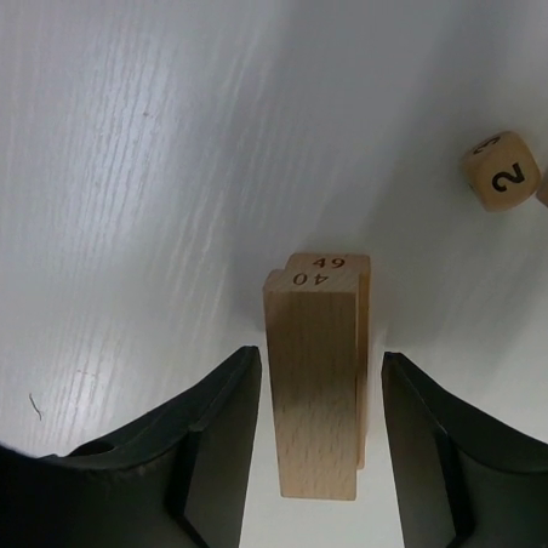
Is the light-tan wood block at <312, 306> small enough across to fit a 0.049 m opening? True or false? true
